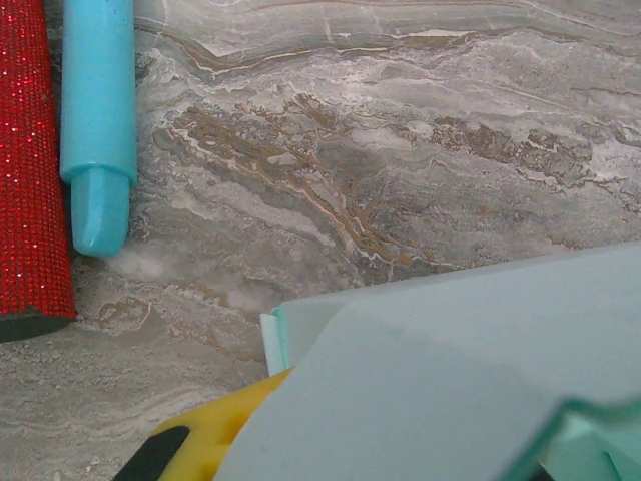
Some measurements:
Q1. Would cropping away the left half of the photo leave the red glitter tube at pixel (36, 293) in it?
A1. no

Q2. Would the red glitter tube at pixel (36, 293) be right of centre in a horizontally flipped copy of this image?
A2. yes

